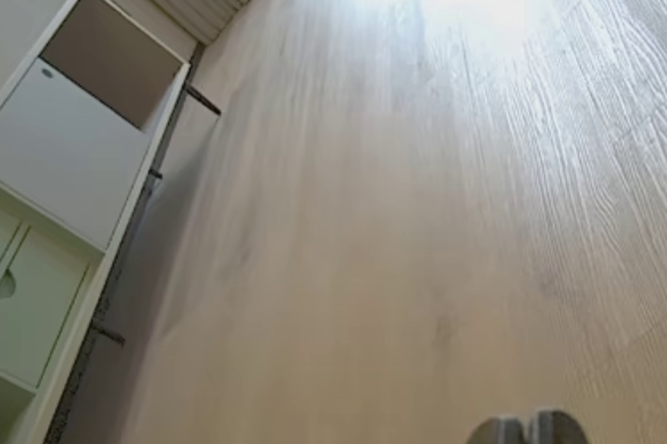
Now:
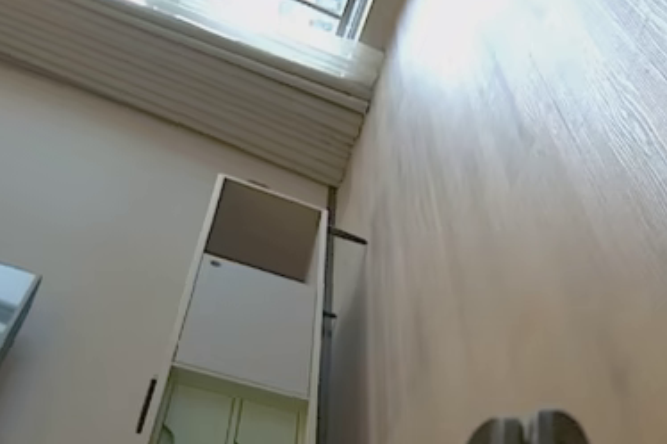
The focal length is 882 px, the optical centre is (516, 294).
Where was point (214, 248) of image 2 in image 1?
[51, 57]
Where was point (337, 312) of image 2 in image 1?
[165, 173]
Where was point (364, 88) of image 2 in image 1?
out of view
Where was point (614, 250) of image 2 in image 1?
[470, 209]
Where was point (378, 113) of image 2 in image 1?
out of view
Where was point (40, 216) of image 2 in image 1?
out of view
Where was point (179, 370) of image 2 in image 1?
out of view
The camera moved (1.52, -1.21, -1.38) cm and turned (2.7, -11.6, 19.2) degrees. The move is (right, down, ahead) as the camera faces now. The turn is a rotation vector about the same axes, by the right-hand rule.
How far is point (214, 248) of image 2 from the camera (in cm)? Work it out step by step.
Same point in image 1: (51, 57)
Lens distortion: small
With the camera's turn undone = (51, 57) rotated by (-2.7, 11.6, -19.2) degrees = (220, 241)
Parallax in y = 241 − 248 = -7 px, too small to triangulate
Estimated depth ≈ 217.7 cm
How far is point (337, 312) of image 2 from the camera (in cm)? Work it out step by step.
Same point in image 1: (165, 173)
Lens distortion: small
With the camera's turn undone = (165, 173) rotated by (-2.7, 11.6, -19.2) degrees = (345, 306)
Parallax in x = 345 − 337 = 8 px, too small to triangulate
Estimated depth ≈ 276.6 cm
